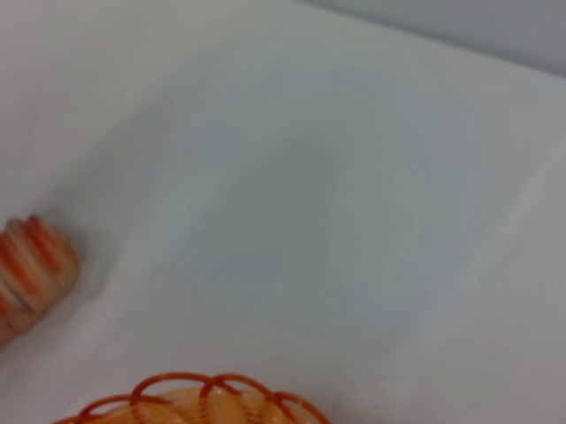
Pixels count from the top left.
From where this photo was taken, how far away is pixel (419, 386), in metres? 0.268 m
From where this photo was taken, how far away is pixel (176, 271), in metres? 0.334 m
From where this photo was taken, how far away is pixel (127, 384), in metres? 0.302 m
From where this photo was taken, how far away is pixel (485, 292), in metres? 0.285 m
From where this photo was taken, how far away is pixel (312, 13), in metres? 0.434 m
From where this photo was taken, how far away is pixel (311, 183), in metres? 0.347 m
